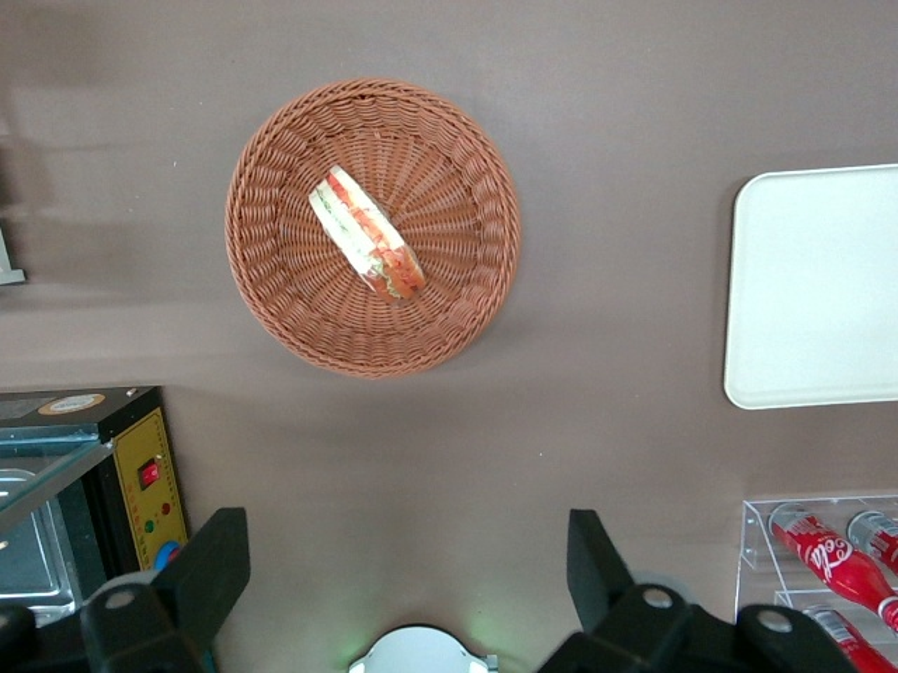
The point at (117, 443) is 10.1 centimeters above the table.
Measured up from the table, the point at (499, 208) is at 4.4 centimeters.
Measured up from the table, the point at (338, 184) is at 4.8 centimeters.
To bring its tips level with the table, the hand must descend 45.9 centimeters.
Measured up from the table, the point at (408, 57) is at 0.0 centimeters.
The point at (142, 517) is 9.0 centimeters above the table.
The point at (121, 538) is 12.3 centimeters above the table.
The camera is 60.4 centimeters above the table.
